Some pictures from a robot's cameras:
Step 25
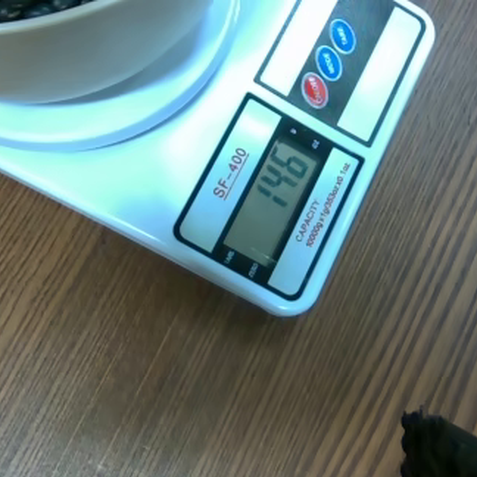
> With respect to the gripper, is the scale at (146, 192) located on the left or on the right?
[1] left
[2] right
1
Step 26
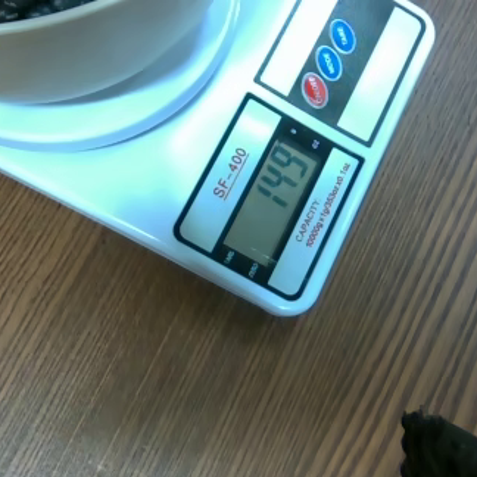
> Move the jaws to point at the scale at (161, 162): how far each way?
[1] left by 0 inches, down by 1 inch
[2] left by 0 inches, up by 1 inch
2
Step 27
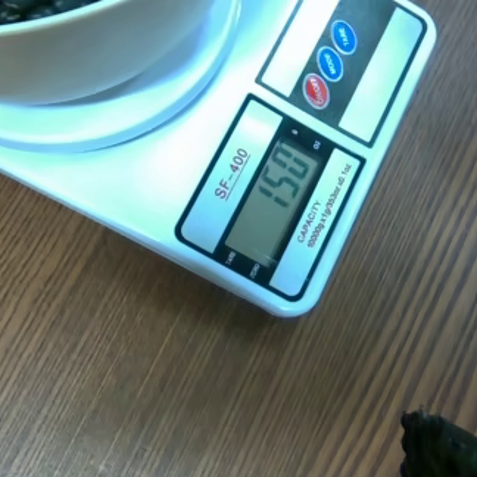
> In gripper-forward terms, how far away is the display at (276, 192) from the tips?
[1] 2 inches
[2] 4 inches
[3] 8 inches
2
